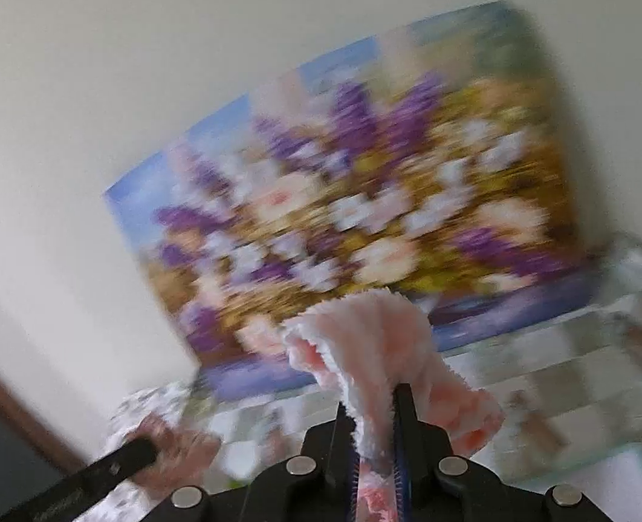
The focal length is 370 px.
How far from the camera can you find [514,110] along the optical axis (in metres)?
0.346

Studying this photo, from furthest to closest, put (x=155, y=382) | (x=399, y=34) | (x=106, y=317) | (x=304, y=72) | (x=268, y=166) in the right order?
(x=155, y=382)
(x=106, y=317)
(x=268, y=166)
(x=304, y=72)
(x=399, y=34)

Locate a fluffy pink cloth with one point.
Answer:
(370,334)

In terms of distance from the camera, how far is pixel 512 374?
37.3cm

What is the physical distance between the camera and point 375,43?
1.177ft

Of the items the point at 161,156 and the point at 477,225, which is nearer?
the point at 477,225

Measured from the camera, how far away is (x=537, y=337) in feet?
1.307

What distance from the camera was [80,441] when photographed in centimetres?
110.3

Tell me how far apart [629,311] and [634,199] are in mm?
180

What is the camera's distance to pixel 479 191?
0.386 m

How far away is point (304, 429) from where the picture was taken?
46.5 centimetres

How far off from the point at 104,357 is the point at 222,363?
1.404 feet

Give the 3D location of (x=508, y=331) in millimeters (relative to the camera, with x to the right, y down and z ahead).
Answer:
(242, 89, 431)

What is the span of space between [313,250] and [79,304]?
1.912 feet

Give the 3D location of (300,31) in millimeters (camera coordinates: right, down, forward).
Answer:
(-33, -277, 386)

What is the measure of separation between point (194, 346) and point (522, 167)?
530 mm

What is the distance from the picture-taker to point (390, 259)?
1.440ft

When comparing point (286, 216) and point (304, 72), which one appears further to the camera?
point (286, 216)
